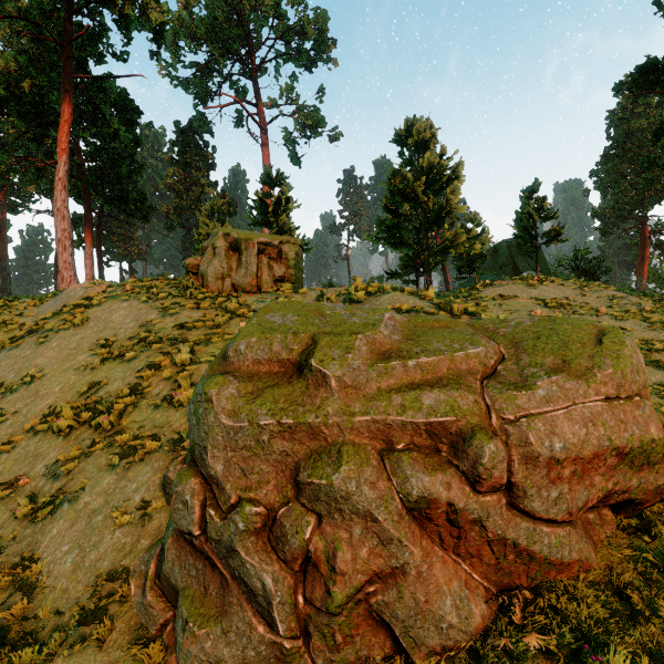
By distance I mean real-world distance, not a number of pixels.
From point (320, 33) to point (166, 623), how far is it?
58.0 meters

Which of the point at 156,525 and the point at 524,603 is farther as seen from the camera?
the point at 156,525

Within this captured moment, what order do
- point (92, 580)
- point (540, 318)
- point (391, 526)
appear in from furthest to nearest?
point (92, 580) > point (540, 318) > point (391, 526)

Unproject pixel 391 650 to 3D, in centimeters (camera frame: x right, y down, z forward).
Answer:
(55, 293, 325)

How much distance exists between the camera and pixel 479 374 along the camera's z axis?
367 cm

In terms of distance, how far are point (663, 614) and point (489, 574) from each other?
1.36 m

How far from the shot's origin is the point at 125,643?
4.28 meters

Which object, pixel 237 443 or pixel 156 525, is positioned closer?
pixel 237 443

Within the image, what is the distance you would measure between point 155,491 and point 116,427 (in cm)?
210

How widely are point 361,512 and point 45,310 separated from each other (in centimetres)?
1533

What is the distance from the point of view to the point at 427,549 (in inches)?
122

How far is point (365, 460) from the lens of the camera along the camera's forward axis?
317cm

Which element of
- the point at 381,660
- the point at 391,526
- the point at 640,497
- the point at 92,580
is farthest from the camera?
the point at 92,580

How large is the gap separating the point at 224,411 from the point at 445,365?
7.47 feet

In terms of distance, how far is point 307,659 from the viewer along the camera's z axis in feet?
10.5

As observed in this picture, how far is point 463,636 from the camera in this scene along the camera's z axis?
9.97 ft

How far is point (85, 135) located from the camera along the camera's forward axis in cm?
2322

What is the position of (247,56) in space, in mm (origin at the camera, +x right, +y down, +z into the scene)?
(-12983, -42275, 54706)

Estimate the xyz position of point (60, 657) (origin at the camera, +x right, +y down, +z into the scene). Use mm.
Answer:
(-3245, 3899, 4286)

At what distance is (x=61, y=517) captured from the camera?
5.82 meters

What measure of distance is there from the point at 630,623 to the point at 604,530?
1041 mm

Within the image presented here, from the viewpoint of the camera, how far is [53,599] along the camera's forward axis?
4897 mm
